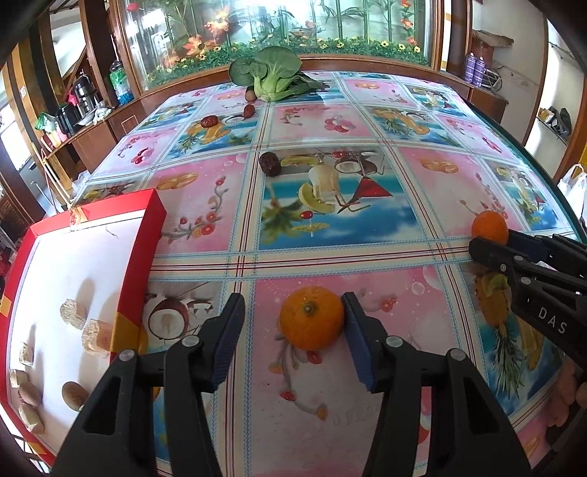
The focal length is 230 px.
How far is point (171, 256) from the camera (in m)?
0.156
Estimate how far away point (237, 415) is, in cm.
9.0
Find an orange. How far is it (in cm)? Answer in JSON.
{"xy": [312, 313], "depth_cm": 9.7}
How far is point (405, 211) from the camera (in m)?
0.164
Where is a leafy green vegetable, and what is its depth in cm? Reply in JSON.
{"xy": [276, 76], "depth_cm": 30.0}
